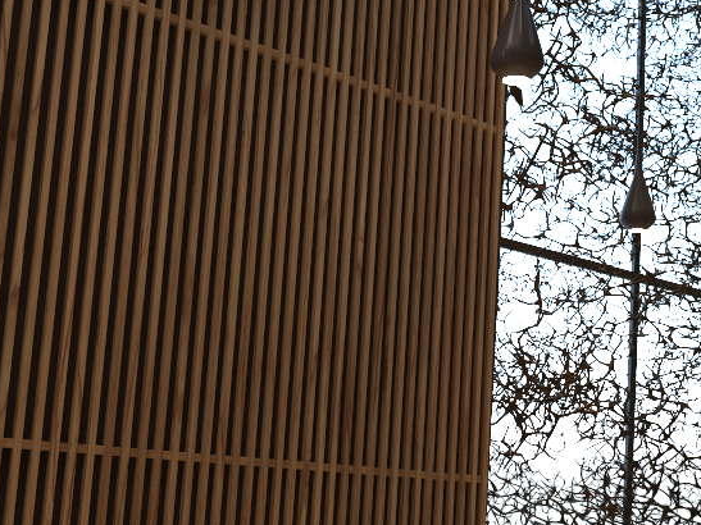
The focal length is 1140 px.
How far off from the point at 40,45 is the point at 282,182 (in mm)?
1292

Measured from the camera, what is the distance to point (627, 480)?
24.2 feet

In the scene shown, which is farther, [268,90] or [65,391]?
[268,90]

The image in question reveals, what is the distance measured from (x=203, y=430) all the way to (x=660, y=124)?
4279mm

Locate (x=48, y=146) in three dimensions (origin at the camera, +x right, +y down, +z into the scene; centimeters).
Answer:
(-123, -47, 462)

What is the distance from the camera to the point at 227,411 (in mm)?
5017

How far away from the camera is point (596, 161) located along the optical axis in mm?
7614

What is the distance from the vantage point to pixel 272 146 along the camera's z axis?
534cm

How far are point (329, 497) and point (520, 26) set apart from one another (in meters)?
2.41

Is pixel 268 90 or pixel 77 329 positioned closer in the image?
pixel 77 329

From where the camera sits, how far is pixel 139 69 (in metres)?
4.99

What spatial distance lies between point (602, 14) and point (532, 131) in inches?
46.6

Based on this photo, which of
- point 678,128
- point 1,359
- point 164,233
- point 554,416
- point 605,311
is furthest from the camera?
point 678,128

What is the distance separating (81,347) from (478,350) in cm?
230

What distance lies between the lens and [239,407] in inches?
199

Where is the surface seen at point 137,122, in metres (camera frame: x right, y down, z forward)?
(-0.91, -0.60, 4.89)

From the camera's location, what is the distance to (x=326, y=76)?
563 centimetres

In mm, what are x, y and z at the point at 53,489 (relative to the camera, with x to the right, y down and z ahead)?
(-1180, 903, 4462)

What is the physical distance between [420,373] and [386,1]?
1918mm

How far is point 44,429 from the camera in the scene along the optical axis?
4.52 metres

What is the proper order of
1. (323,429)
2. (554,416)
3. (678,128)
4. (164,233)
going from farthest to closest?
1. (678,128)
2. (554,416)
3. (323,429)
4. (164,233)

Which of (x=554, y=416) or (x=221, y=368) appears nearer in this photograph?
(x=221, y=368)

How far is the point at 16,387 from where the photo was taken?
4469 mm
